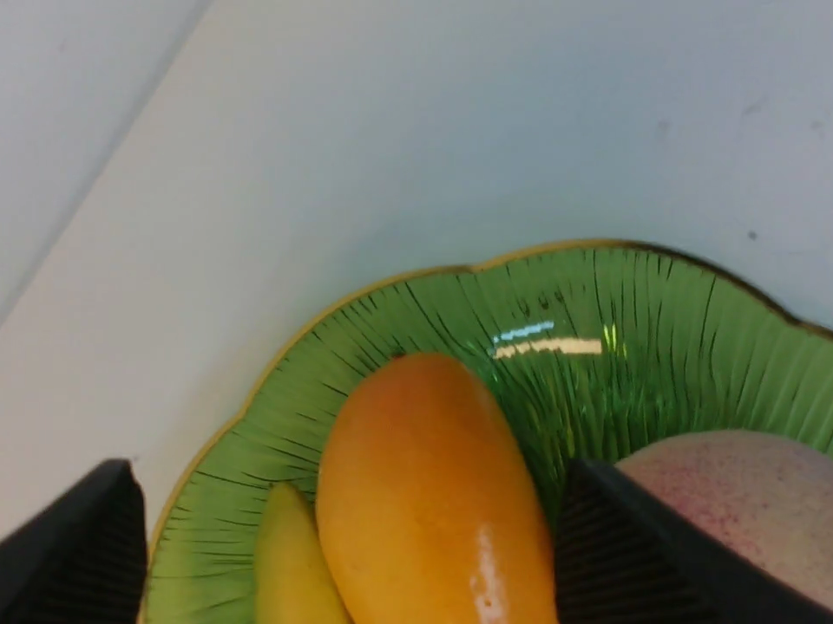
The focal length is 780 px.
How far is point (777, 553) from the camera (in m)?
0.17
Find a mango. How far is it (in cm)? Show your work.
Location: (427, 495)
Endpoints: (316, 499), (533, 485)
Size in pixels = √((533 − 316)² + (499 − 485)²) = 217 px
True size ≈ 6.1 cm
Depth = focal length × true size / size in pixels = 780 × 6.1 / 217 = 21.9 cm
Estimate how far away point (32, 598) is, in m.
0.08
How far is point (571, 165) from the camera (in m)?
0.29
